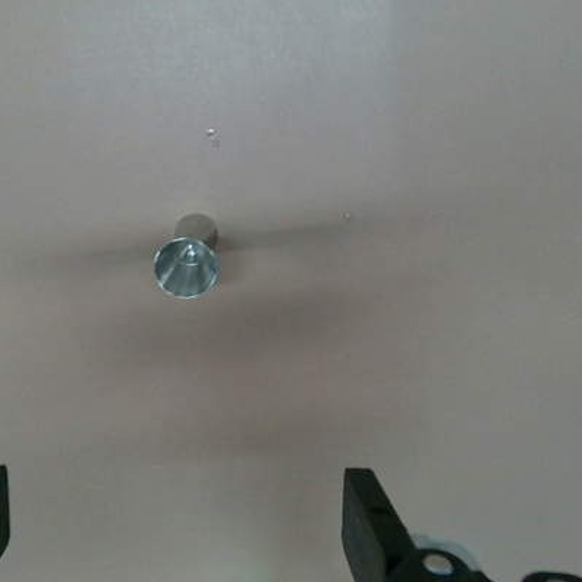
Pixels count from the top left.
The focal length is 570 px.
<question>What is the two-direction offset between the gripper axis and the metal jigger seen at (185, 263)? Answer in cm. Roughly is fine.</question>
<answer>1 cm to the left / 4 cm up</answer>
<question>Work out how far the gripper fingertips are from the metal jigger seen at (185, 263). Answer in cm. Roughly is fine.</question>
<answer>28 cm</answer>
